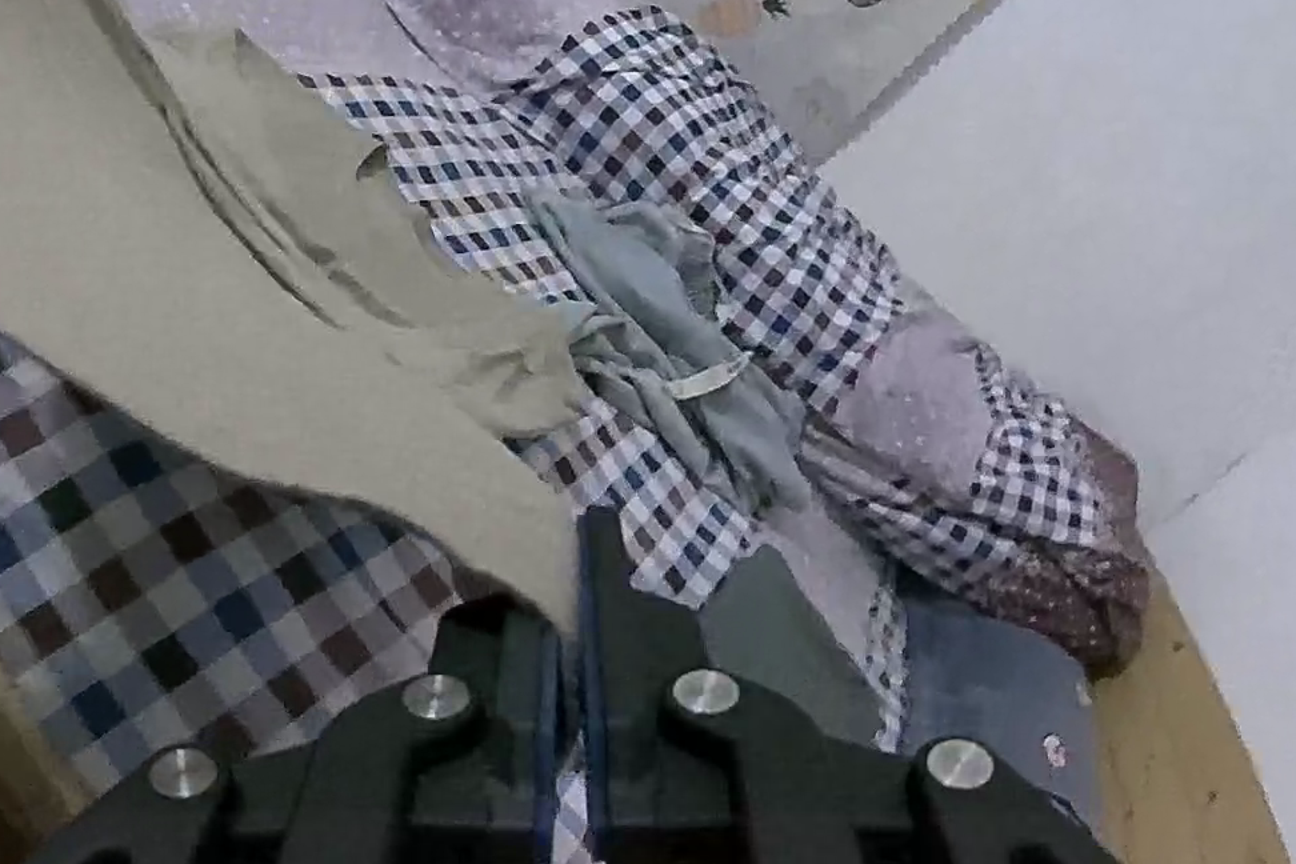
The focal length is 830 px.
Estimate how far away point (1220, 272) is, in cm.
125.9
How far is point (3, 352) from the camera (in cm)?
38.0
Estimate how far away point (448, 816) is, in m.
0.067
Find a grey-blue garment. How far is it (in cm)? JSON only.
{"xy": [650, 348], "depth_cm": 92.9}
